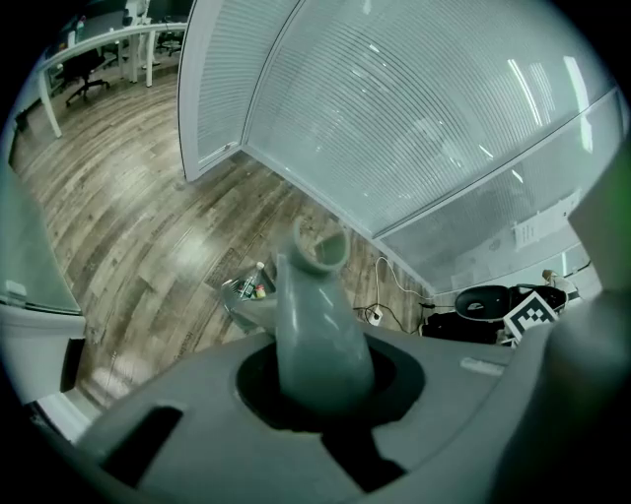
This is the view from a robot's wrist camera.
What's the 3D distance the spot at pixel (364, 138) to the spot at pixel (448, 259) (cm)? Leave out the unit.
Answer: 127.6
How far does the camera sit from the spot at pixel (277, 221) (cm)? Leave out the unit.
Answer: 84.5
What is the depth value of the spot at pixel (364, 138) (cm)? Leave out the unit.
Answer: 67.2
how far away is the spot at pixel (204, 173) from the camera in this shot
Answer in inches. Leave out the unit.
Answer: 27.4
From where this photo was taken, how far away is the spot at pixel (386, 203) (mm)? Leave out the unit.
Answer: 951
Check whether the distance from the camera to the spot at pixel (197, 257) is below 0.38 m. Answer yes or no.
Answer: no
